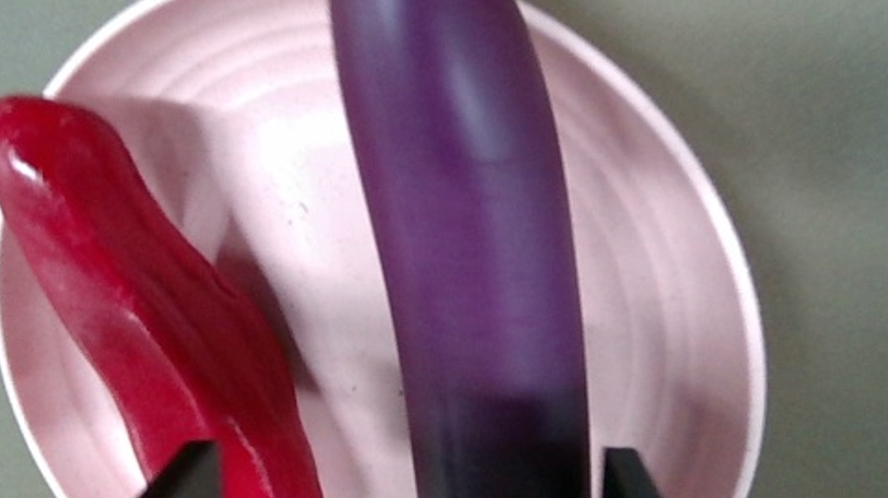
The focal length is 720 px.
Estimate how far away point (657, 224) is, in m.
0.158
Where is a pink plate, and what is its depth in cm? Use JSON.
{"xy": [666, 271], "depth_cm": 16.2}
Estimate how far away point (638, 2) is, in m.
0.163
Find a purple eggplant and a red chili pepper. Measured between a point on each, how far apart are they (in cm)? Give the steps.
Purple eggplant: pixel (460, 271), depth: about 12.7 cm
Red chili pepper: pixel (164, 328), depth: about 16.5 cm
Offset in the image plane: about 7.0 cm
Depth offset = 16.5 - 12.7 = 3.8 cm
Straight-line distance = sqrt(offset in the image plane^2 + depth offset^2) = sqrt(7.0^2 + 3.8^2) = 8.0 cm
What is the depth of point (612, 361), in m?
0.177
